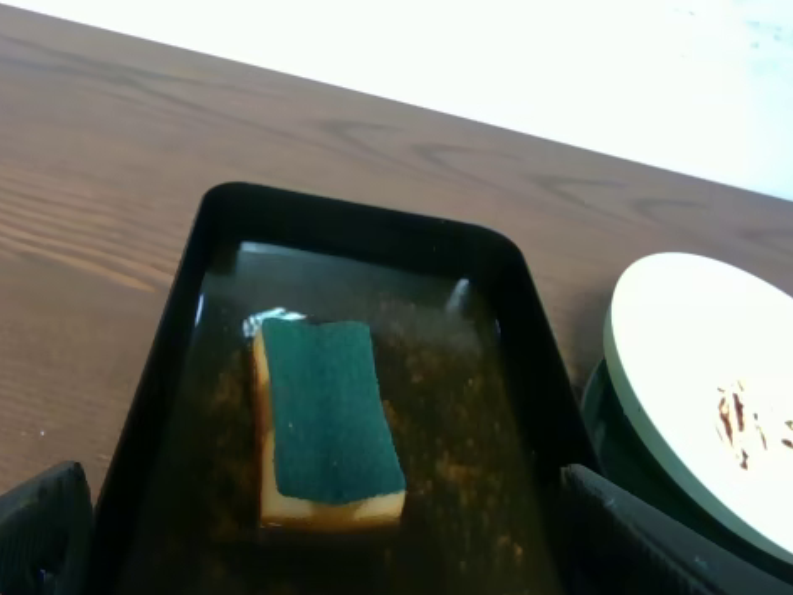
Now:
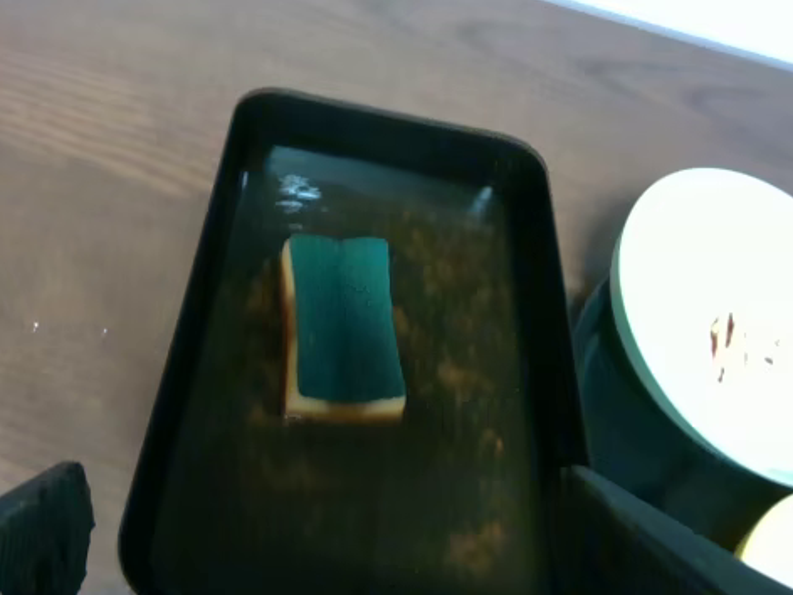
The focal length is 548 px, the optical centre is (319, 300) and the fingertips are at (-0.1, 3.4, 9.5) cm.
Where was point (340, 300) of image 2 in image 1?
[320, 383]
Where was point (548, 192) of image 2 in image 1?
[528, 271]
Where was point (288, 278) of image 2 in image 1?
[261, 363]
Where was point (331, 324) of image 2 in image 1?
[313, 411]
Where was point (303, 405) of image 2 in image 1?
[282, 510]
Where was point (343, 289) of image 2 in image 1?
[323, 372]
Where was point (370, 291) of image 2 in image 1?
[353, 373]
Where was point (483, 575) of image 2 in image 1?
out of view
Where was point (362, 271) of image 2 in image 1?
[343, 352]
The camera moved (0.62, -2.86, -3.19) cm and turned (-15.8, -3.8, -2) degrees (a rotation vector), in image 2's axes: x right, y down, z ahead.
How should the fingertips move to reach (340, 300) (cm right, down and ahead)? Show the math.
Match in image 1: (320, 383)
Lens distortion: small
With the camera's turn undone = (320, 383) rotated by (15.8, 3.8, 2) degrees = (356, 232)
Parallax in y = 232 - 300 = -68 px
Pixels from centre = 232 - 300 = -68 px
Depth = (focal length × move down - pixels from centre × move ahead) / parallax = (548 × (-2.86) - (-68) × (-3.19)) / (-68) = (-1567.28 - 216.92) / (-68) = -1784.2 / (-68) = 26.2 cm
Right of the camera = (x - centre x) × depth / focal length = (340 - 319) × 26.2 / 548 = 1.0 cm
Down from the camera = (y - centre y) × depth / focal length = (300 - 300) × 26.2 / 548 = 0.0 cm
Offset = (right, down, depth) - fingertips = (1.0, 0.0, 26.2) - (-0.1, 3.4, 9.5) = (1.1, -3.4, 16.7) cm
Would closing now pinch that exact spot? no
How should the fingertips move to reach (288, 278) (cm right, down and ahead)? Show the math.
Match in image 1: (261, 363)
Lens distortion: small
With the camera's turn undone = (261, 363) rotated by (15.8, 3.8, 2) degrees = (298, 209)
Parallax in y = 209 - 278 = -69 px
Pixels from centre = 209 - 300 = -91 px
Depth = (focal length × move down - pixels from centre × move ahead) / parallax = (548 × (-2.86) - (-91) × (-3.19)) / (-69) = (-1567.28 - 290.29) / (-69) = -1857.57 / (-69) = 26.9 cm
Right of the camera = (x - centre x) × depth / focal length = (288 - 319) × 26.9 / 548 = -1.5 cm
Down from the camera = (y - centre y) × depth / focal length = (278 - 300) × 26.9 / 548 = -1.1 cm
Offset = (right, down, depth) - fingertips = (-1.5, -1.1, 26.9) - (-0.1, 3.4, 9.5) = (-1.4, -4.5, 17.4) cm
Would closing now pinch that exact spot? no
